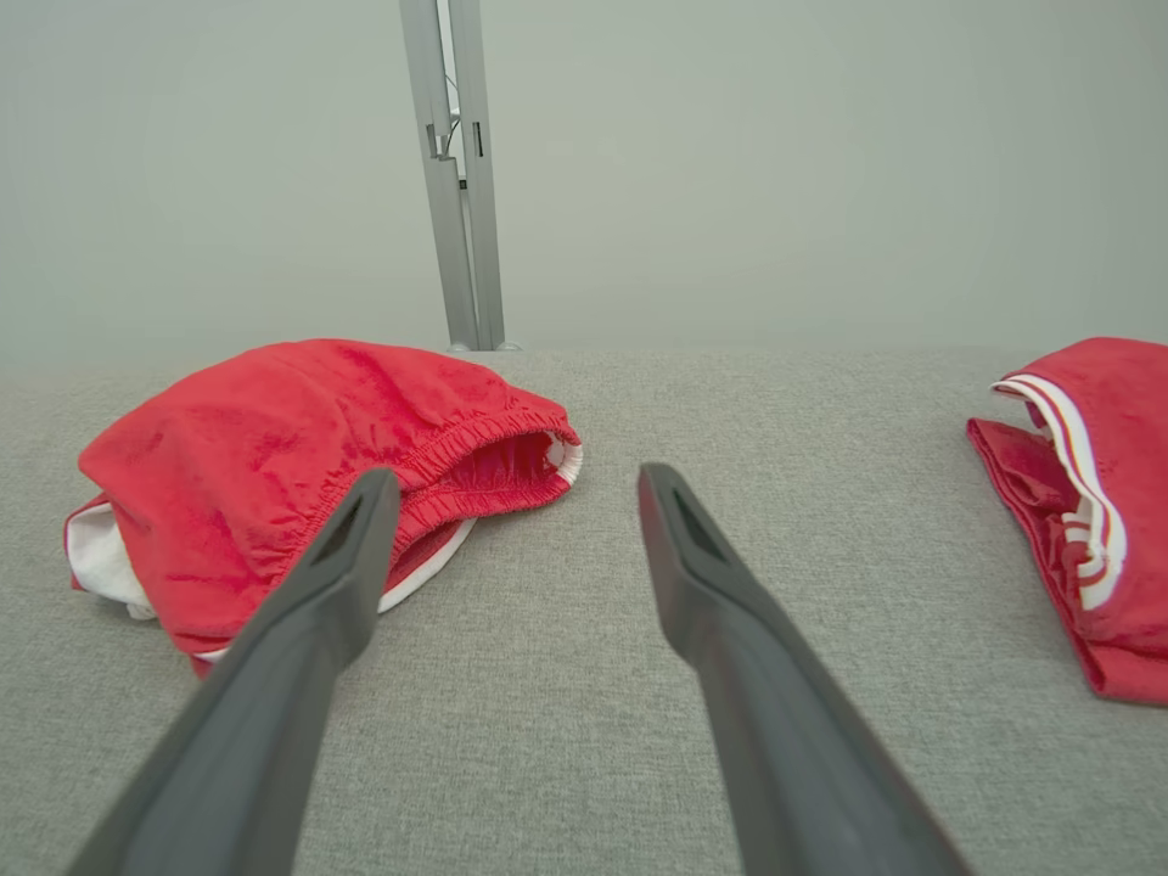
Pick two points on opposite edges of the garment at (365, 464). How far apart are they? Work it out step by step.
Physical size ≈ 22.4 cm
Opposite edges: (69, 568), (549, 400)
Size in the image = √((549 − 69)² + (568 − 400)²) = 509 px
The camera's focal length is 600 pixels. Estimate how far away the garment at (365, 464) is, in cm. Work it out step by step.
Distance = focal length × physical size / size in the image = 600 × 22.4 / 509 = 26.4 cm
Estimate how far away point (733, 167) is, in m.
0.634
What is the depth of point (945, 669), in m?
0.215
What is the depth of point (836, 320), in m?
0.704
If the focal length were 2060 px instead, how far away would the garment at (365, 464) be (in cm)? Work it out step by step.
Distance = focal length × physical size / size in the image = 2060 × 22.4 / 509 = 90.7 cm
